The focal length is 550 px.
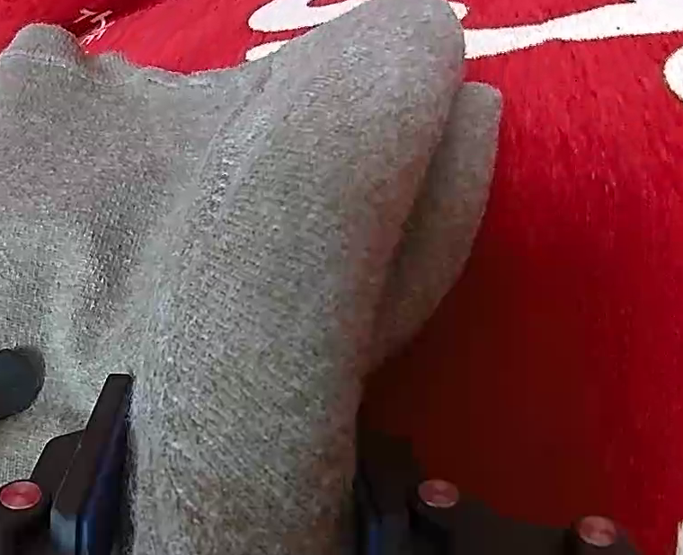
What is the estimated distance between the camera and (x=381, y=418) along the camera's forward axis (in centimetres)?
15.2

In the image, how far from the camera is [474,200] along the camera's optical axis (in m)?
0.15

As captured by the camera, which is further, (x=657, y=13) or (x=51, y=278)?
(x=657, y=13)

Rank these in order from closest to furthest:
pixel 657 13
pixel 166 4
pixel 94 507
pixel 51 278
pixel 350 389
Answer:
pixel 94 507, pixel 350 389, pixel 51 278, pixel 657 13, pixel 166 4

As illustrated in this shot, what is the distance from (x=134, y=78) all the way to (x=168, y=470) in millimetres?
186

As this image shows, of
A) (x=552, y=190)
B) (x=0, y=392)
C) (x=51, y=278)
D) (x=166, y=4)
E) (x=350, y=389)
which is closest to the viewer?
(x=350, y=389)

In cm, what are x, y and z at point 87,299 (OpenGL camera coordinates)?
(-7.1, -0.7, -14.4)

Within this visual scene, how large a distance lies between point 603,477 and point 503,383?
4.0cm

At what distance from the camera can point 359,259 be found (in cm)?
10.9

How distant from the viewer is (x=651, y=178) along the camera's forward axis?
0.552 feet

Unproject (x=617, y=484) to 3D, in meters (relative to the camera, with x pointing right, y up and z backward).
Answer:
(0.075, -0.054, -0.126)

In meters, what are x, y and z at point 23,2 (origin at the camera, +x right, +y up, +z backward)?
(-0.279, 0.254, -0.396)

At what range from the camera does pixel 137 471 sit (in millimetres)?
89

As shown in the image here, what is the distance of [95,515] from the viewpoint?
0.245ft

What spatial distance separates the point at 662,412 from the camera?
5.16 inches

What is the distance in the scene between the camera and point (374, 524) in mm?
81

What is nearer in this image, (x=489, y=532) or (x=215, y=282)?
(x=489, y=532)

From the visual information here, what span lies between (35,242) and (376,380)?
0.373ft

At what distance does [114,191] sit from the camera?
6.66 inches

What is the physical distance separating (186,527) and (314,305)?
0.151 ft

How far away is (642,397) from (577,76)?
134 millimetres

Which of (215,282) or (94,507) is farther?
(215,282)
